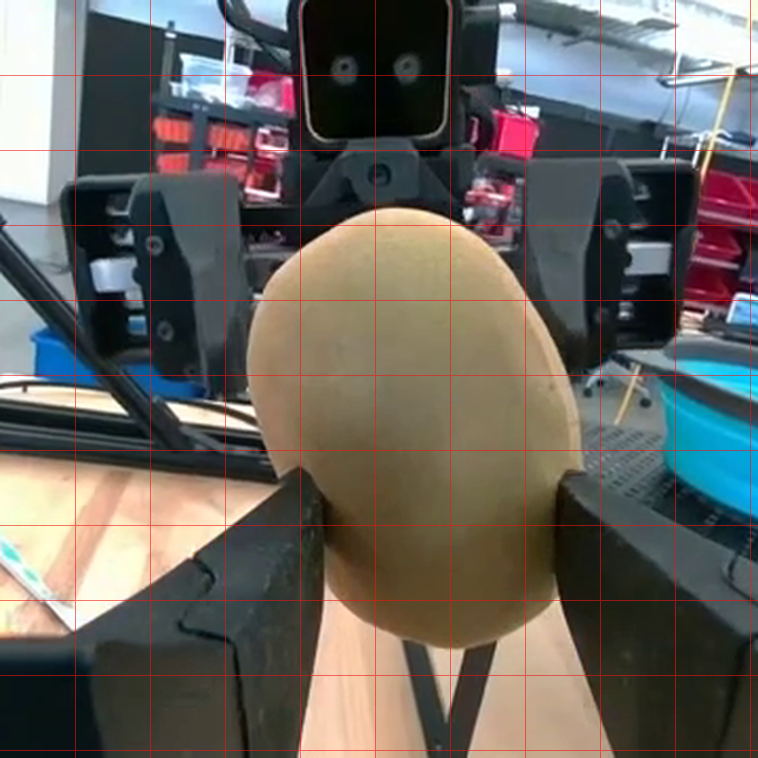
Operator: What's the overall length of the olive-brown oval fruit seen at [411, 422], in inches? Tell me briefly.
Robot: The overall length of the olive-brown oval fruit seen at [411, 422] works out to 2.7 inches.
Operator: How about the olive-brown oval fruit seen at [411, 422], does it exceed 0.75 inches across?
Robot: yes
